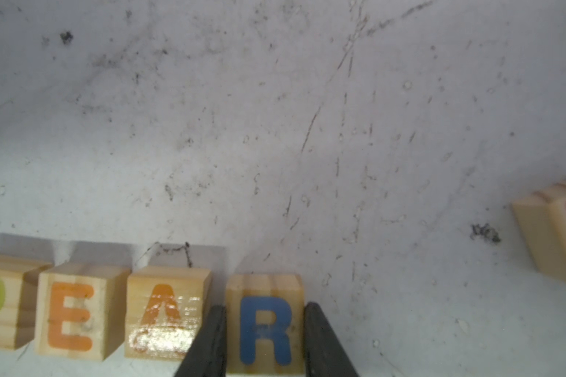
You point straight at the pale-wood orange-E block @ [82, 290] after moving 7.1 cm to the left and 0.8 cm up.
